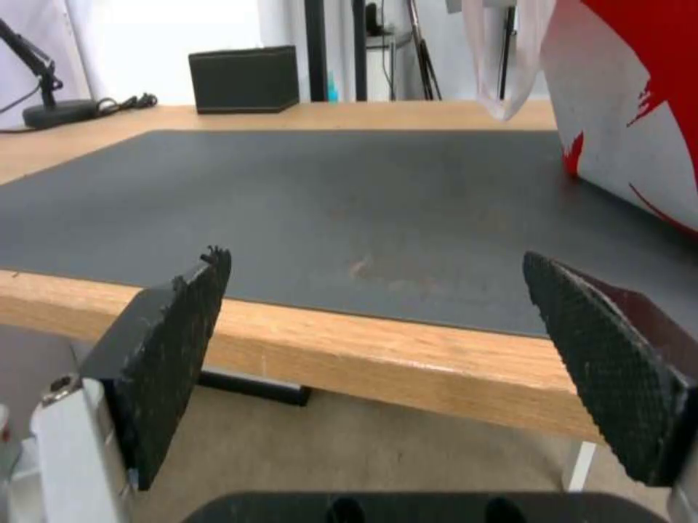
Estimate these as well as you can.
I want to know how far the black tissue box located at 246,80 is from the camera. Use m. I'd estimate 0.735 metres.
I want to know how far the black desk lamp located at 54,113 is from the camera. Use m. I'd estimate 0.781 metres.
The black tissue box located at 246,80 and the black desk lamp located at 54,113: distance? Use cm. That's roughly 44.1 centimetres.
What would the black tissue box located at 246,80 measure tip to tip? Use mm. Best guess, 222 millimetres.
